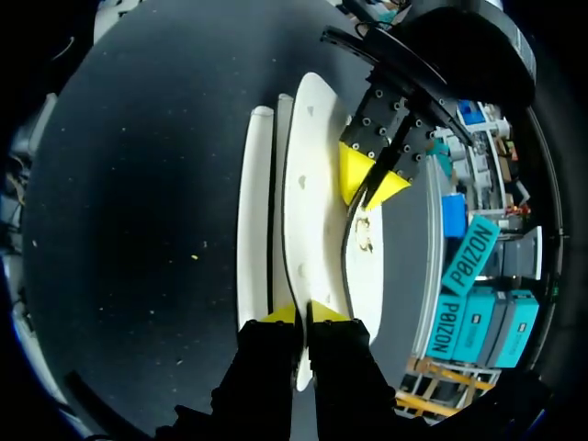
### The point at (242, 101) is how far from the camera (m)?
About 0.121 meters from the camera.

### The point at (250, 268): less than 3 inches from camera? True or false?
false

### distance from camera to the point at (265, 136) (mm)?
The point at (265, 136) sits about 135 millimeters away.

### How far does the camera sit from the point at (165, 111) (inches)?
I'd estimate 3.3 inches.

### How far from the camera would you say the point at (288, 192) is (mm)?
The camera is 97 millimeters from the point at (288, 192).

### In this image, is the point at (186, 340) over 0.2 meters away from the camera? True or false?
false

